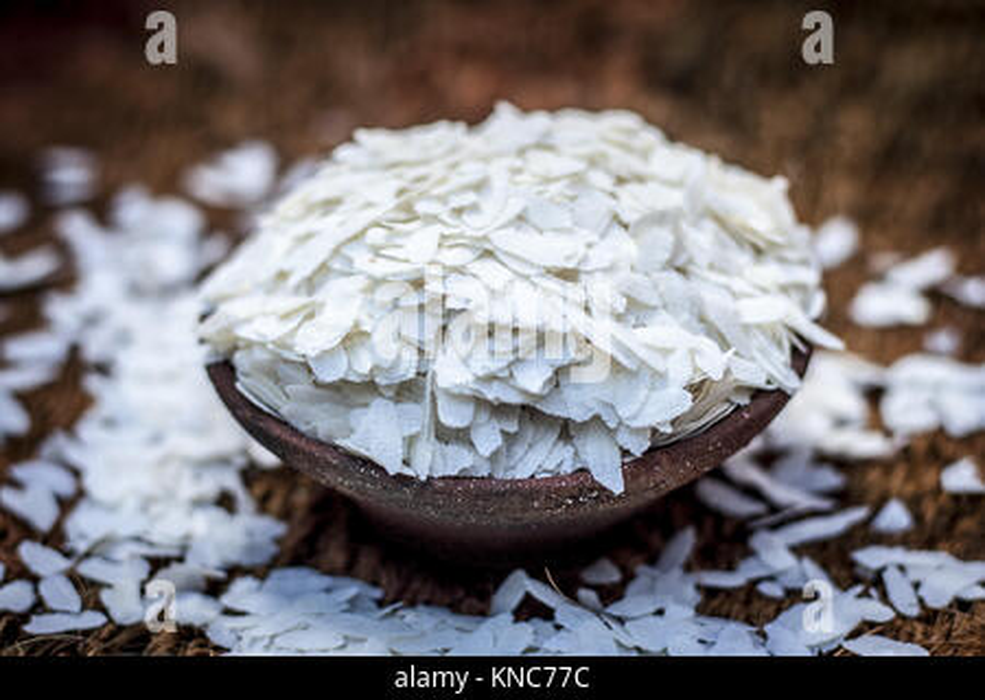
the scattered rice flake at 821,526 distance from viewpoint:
21.5 cm.
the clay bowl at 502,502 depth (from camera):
18.2 cm.
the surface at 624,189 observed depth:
19.9 cm.
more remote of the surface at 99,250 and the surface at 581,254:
The surface at 99,250.
